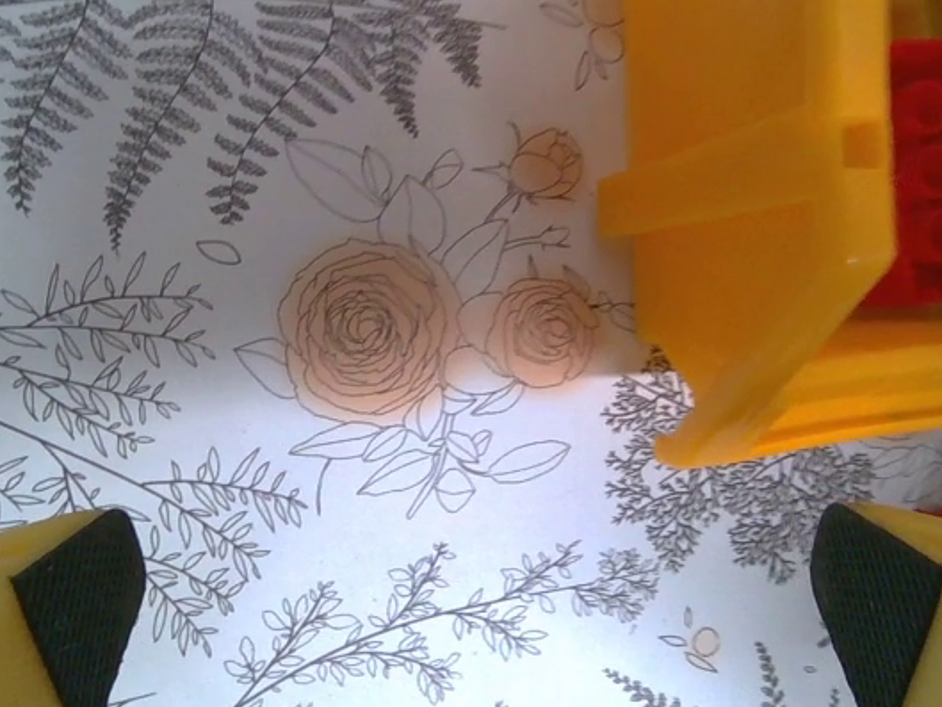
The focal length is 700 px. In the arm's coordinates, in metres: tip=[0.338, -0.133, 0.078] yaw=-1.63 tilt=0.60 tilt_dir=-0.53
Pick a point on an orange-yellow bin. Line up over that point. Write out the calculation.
Orange-yellow bin: pixel (754, 203)
Spot straight below the gripper: (389, 461)
Error right in the picture: about 0.048 m
Error up in the picture: about 0.048 m
Picture right, in the arm's axes = (cos(yaw), sin(yaw)) = (cos(-1.63), sin(-1.63)) = (-0.059, -0.998)
Picture up, in the arm's axes = (-sin(yaw), cos(yaw)) = (0.998, -0.059)
Move = error right * picture right + error up * picture up = 0.048 * (-0.059, -0.998) + 0.048 * (0.998, -0.059) = (0.045, -0.051) m
Target = tip + move = (0.338, -0.133) + (0.045, -0.051) = (0.383, -0.184) m
Length of the move = sqrt(0.045^2 + (-0.051)^2) = 0.068 m
Lined up before moving (within 0.02 m)? 0.068 >= 0.02, so no
